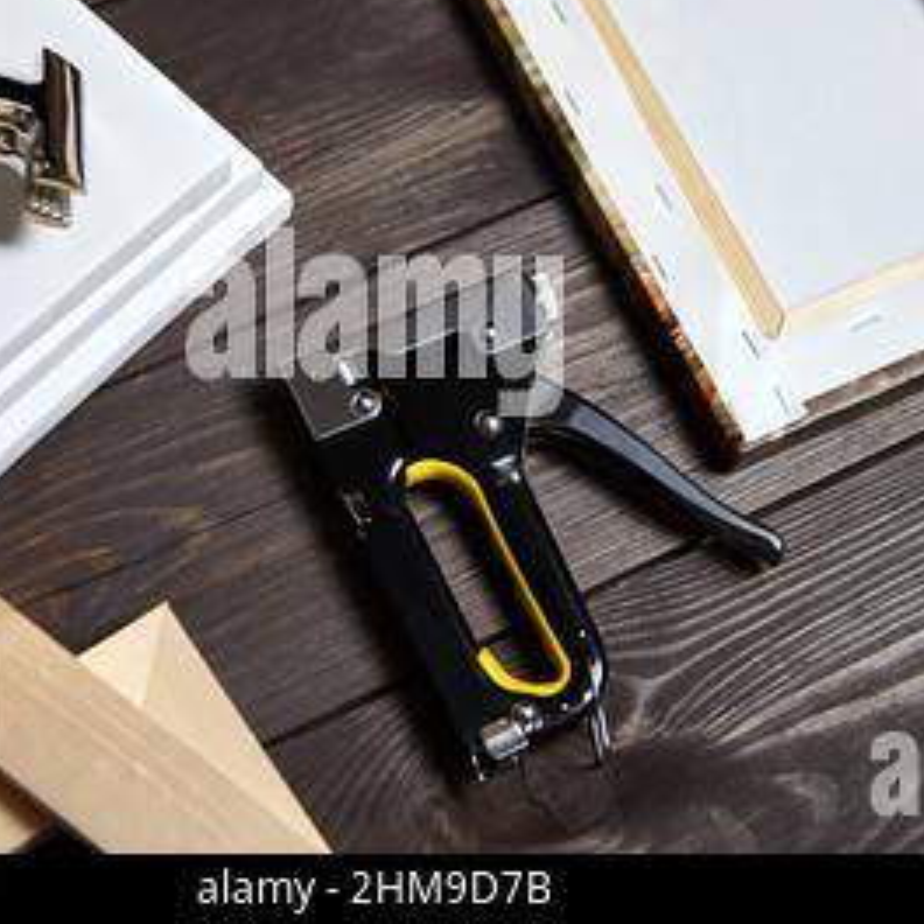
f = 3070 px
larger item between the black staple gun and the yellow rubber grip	the black staple gun
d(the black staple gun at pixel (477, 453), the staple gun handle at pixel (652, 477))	6 cm
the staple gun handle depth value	105 cm
